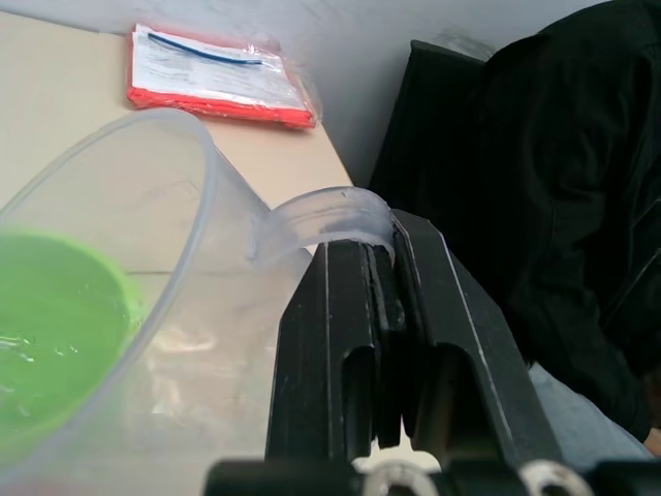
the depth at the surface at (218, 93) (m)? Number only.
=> 0.485
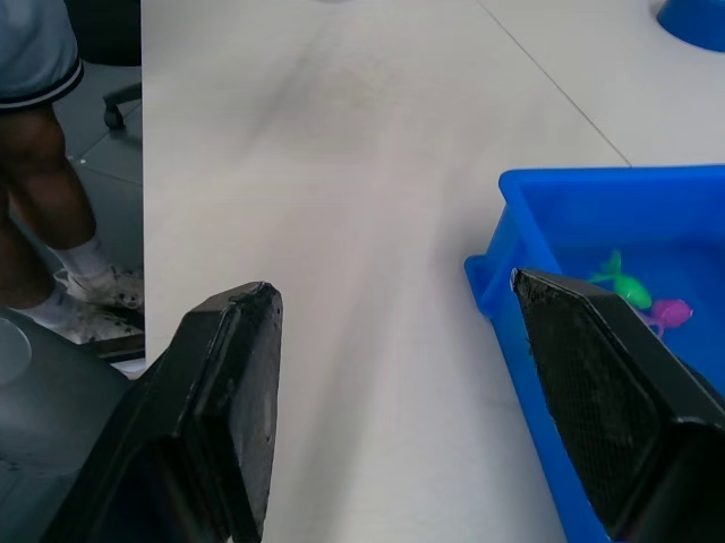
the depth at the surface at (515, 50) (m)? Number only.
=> 0.477
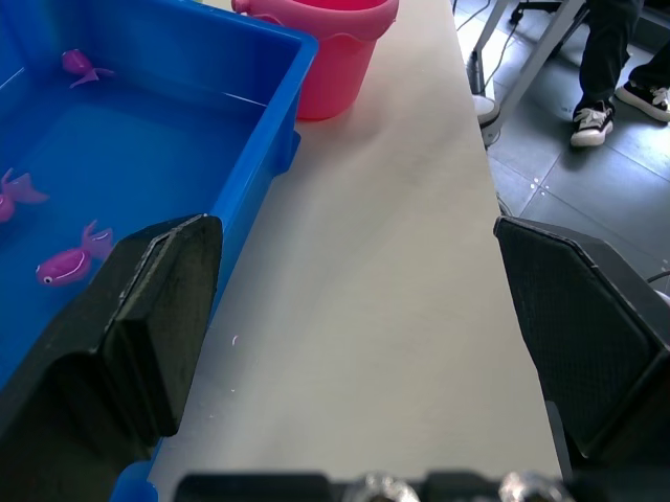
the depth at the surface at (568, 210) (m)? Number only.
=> 1.448
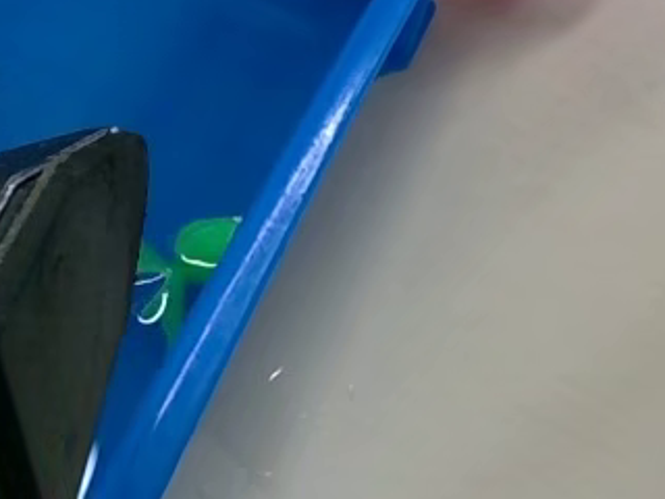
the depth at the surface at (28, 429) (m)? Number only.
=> 0.066
